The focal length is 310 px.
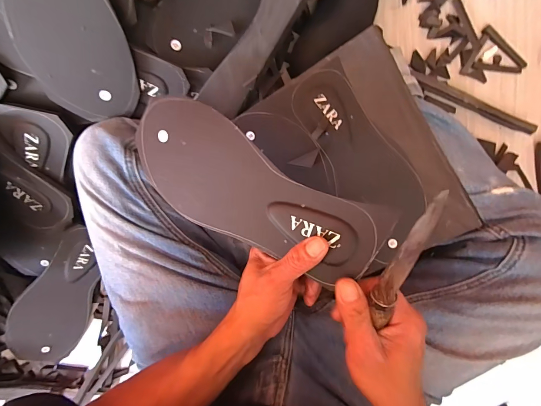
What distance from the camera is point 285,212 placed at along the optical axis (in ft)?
0.89

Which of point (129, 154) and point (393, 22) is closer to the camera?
point (129, 154)

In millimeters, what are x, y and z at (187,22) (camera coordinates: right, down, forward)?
(-96, -210, 357)

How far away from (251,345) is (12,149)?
349 mm

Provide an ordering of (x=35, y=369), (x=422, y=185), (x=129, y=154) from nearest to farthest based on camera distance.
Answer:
1. (x=129, y=154)
2. (x=422, y=185)
3. (x=35, y=369)

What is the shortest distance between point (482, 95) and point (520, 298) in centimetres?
30.9

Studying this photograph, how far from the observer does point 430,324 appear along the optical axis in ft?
1.18

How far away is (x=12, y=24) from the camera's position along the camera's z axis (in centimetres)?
28.6

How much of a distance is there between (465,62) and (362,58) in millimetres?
214

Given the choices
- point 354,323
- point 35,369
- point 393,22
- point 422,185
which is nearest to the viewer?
point 354,323

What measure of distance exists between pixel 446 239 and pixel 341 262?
0.18 meters

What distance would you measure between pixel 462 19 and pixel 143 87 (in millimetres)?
453

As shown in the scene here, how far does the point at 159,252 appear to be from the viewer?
35.7 cm

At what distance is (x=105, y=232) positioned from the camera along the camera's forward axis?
1.142 feet

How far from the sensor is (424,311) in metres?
0.36

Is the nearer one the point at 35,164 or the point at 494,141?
the point at 35,164

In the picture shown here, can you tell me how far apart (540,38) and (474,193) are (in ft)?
0.97

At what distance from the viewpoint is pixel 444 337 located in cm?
35.5

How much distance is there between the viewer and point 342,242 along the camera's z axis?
256mm

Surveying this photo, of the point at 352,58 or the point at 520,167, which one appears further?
the point at 520,167

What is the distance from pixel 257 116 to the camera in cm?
38.8

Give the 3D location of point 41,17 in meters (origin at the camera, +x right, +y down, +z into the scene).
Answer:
(-0.217, -0.176, 0.290)

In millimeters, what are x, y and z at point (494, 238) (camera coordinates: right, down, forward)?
(254, 40, 348)
